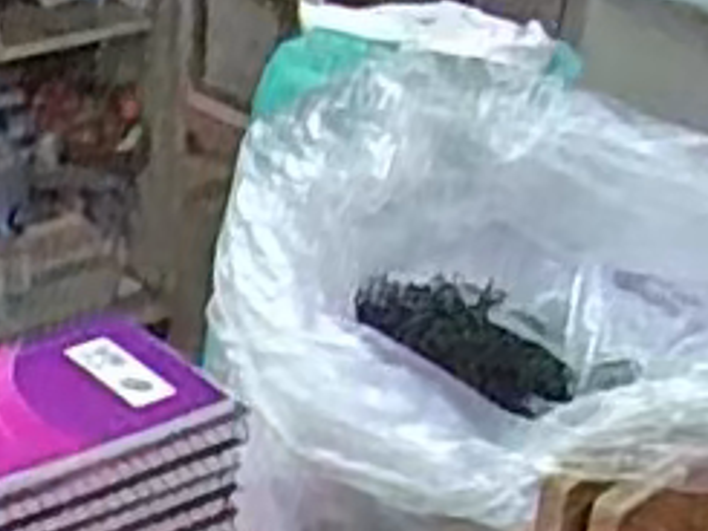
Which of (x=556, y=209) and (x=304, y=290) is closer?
(x=304, y=290)

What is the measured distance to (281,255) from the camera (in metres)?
0.667

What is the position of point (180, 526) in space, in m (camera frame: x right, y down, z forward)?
(-0.066, 0.100, 0.625)

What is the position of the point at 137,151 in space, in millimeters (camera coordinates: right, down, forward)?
(-289, -152, 2184)

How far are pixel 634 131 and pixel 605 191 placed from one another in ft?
0.097

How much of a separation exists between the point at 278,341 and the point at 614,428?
0.142 m

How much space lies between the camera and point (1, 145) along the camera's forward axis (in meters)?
2.090

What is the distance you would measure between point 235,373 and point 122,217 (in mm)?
1569

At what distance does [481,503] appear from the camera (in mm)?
597

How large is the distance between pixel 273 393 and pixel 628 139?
19.0 cm

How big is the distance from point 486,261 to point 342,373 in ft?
0.521

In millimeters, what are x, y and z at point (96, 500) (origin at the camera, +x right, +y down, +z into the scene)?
(-93, 85, 588)

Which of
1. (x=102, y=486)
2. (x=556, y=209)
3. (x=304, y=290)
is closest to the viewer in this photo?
(x=102, y=486)

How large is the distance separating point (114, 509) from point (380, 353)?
119 mm

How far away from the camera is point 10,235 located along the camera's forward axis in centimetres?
213.5

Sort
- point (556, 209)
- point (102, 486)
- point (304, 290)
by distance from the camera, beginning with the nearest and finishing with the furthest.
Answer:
point (102, 486), point (304, 290), point (556, 209)

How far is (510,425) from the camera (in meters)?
0.586

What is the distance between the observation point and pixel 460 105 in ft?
2.502

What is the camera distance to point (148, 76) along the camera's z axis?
7.072ft

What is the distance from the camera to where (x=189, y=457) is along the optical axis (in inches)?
23.92

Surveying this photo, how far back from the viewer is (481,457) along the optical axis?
1.901 feet
